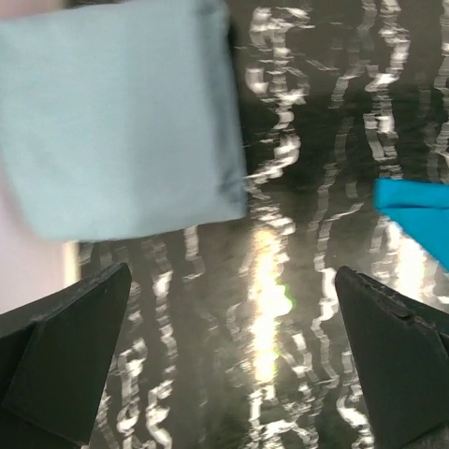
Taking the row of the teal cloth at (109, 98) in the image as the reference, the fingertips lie below it.
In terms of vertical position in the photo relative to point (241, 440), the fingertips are further up.
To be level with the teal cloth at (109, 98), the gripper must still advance 22 centimetres.
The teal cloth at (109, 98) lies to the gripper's left.
